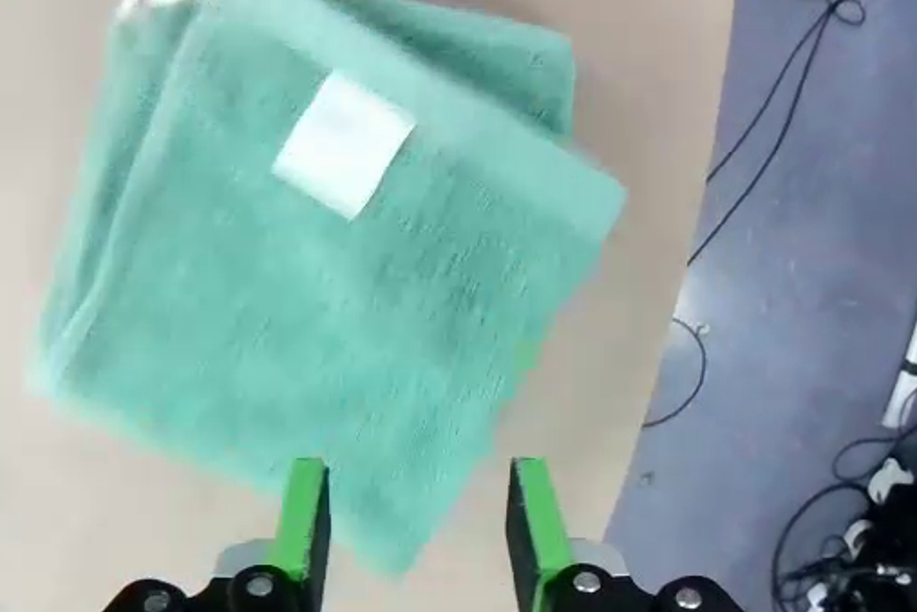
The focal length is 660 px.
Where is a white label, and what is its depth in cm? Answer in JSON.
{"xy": [340, 143], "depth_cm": 18.8}
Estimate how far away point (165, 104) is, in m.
0.194
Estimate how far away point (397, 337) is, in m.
0.206
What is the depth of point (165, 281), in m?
0.214
